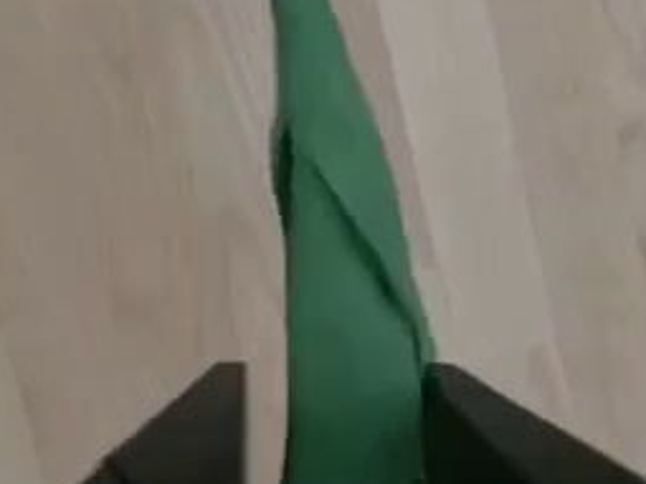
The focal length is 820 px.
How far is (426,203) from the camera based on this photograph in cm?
36.3

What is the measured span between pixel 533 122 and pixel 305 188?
0.294 meters

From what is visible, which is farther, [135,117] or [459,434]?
[135,117]

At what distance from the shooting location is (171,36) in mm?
337

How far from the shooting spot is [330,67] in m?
0.095

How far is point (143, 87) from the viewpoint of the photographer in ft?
1.103

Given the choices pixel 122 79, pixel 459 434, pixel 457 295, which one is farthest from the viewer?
pixel 457 295

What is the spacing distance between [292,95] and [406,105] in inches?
10.56

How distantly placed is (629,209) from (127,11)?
23.8 centimetres

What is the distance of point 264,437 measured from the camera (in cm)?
35.8

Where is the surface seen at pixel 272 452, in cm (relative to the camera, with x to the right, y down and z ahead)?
(-2.3, 9.3, 35.9)

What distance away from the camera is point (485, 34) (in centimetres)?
36.1

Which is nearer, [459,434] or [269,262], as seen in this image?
[459,434]

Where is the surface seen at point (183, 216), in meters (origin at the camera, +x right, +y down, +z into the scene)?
(-0.059, -0.011, 0.344)

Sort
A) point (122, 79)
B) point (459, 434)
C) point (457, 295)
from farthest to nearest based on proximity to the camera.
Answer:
point (457, 295) > point (122, 79) > point (459, 434)

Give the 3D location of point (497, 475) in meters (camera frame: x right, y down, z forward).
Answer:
(0.016, 0.022, 0.079)

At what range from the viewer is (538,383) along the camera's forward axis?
0.380m

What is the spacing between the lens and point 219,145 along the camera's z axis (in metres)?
0.344

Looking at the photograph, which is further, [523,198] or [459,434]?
[523,198]

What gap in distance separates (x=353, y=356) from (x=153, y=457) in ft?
0.092

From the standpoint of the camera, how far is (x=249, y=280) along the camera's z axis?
351 millimetres

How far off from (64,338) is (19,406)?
0.035 metres

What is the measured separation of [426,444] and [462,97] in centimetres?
27.9
